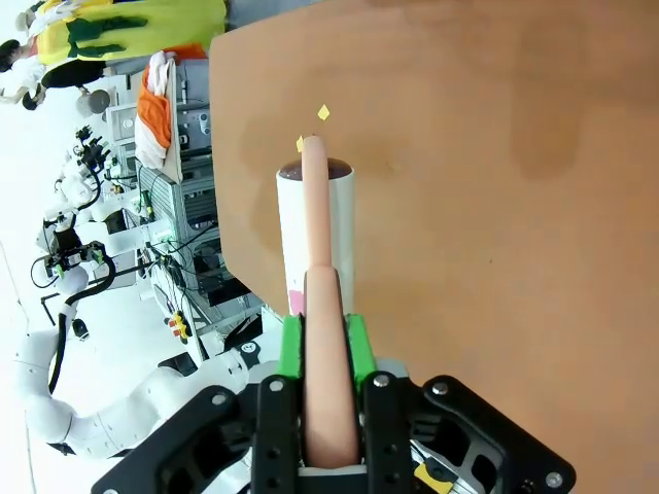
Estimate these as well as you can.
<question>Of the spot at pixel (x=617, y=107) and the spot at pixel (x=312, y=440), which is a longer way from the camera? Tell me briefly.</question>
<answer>That's the spot at pixel (x=617, y=107).</answer>
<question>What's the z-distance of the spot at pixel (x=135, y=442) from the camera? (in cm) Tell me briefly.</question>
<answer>Roughly 69.3 centimetres from the viewpoint.</answer>
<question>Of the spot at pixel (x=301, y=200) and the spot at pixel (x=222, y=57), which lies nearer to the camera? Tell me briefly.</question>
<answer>The spot at pixel (x=301, y=200) is closest.</answer>
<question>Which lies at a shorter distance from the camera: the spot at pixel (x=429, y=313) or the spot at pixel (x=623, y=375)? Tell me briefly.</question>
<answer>I'd say the spot at pixel (x=623, y=375).</answer>
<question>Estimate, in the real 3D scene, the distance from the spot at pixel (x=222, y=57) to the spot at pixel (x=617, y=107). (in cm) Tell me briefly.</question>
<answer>They're about 74.9 centimetres apart.</answer>
